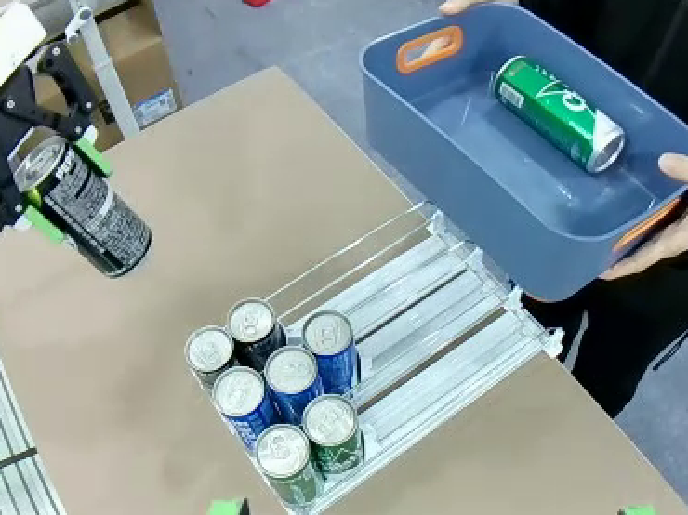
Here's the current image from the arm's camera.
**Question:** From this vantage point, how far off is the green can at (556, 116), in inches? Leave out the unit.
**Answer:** 23.1

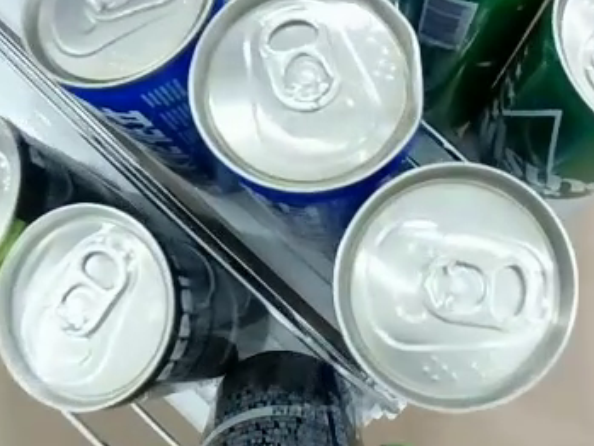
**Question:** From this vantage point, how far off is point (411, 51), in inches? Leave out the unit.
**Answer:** 5.2

